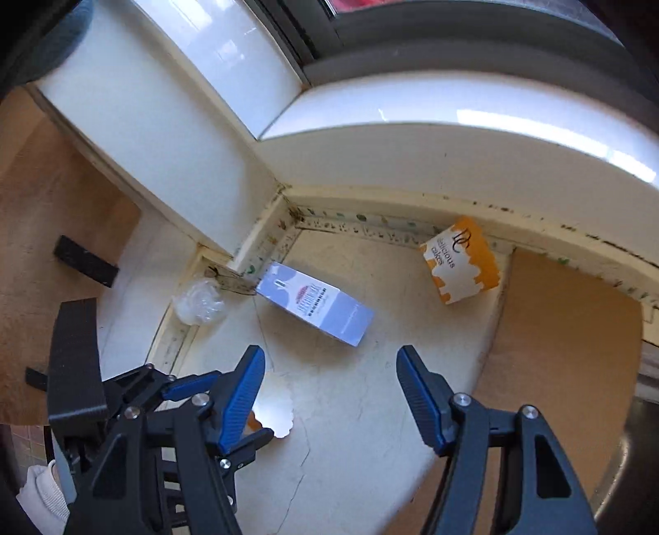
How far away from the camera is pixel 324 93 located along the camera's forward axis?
0.694 feet

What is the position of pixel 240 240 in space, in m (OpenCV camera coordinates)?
(-0.099, -0.045, 0.261)

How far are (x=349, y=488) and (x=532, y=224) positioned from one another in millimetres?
250

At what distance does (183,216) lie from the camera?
20.0cm

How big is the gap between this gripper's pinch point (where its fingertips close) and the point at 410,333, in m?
0.087

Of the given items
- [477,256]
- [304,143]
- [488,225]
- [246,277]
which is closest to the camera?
[477,256]

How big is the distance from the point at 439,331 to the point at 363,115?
0.178 meters

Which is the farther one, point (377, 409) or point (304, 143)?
point (304, 143)

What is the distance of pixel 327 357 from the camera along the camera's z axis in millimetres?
211

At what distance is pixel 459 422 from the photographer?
0.218 ft

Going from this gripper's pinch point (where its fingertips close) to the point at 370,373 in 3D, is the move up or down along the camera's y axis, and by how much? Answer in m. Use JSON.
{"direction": "down", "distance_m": 0.036}

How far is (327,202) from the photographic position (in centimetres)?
25.2

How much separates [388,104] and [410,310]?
0.548ft

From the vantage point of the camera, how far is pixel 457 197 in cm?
17.5

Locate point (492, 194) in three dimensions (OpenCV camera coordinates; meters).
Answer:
(0.121, -0.065, 0.152)

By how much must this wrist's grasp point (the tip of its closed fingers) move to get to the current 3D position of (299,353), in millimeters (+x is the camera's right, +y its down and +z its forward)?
(-30, 29, 95)

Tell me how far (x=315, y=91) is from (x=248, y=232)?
18.2 centimetres

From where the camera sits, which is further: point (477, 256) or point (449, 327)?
point (449, 327)

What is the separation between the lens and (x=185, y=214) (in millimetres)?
201

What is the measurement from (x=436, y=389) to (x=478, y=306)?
0.122m

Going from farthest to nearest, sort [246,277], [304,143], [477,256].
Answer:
1. [246,277]
2. [304,143]
3. [477,256]

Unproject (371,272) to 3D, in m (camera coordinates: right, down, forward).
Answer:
(0.037, -0.009, 0.229)

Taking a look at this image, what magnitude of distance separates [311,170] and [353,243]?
0.280 ft

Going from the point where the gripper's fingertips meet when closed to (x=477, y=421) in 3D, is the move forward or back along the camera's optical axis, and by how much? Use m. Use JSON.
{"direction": "back", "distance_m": 0.068}

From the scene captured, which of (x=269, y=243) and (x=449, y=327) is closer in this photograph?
(x=449, y=327)

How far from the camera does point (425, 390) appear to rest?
83 mm

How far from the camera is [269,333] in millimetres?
248
